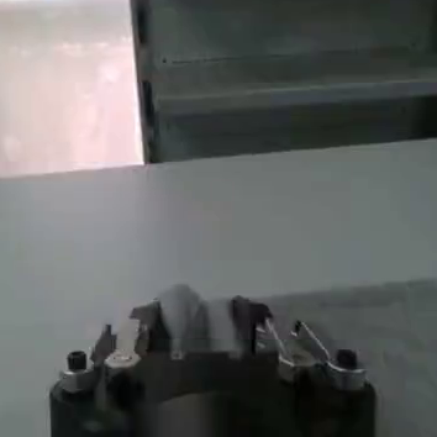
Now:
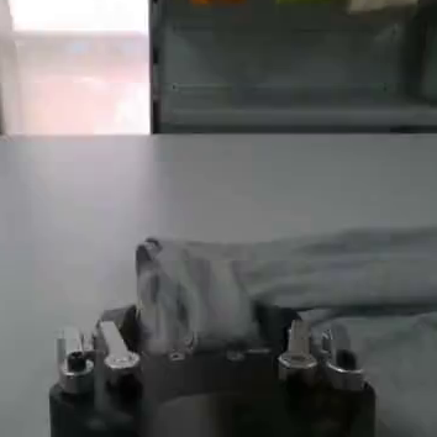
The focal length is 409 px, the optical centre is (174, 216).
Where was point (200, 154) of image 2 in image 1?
[247, 209]
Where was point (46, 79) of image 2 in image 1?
[12, 59]
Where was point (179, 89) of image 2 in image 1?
[172, 63]
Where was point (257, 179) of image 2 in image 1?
[374, 280]
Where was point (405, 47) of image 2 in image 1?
out of view
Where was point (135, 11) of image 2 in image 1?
out of view
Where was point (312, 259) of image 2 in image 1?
out of view
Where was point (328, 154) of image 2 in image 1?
out of view
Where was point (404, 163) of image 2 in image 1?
out of view
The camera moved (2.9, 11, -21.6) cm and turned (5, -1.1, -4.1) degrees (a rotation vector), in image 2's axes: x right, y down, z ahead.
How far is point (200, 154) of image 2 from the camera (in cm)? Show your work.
In image 1: (247, 209)
Lens distortion: small
Corrected for the turn = (247, 209) rotated by (-5, 1.1, 4.1) degrees = (254, 250)
Disparity in y = 250 - 154 = 96 px
Pixels from centre = 250 - 216 = 34 px
Depth = (focal length · move down - pixels from centre · move ahead) / disparity = (409 · 11 - 34 · (-21.6)) / 96 = (4499 - (-734.4)) / 96 = 5233.4 / 96 = 54.5 cm
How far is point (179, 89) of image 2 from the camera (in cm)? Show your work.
In image 1: (172, 63)
Lens distortion: small
Corrected for the turn = (172, 63) rotated by (-5, 1.1, 4.1) degrees = (189, 103)
Disparity in y = 103 - 89 = 14 px
Pixels from centre = 103 - 216 = -113 px
Depth = (focal length · move down - pixels from centre · move ahead) / disparity = (409 · 11 - (-113) · (-21.6)) / 14 = (4499 - 2440.8) / 14 = 2058.2 / 14 = 147.0 cm
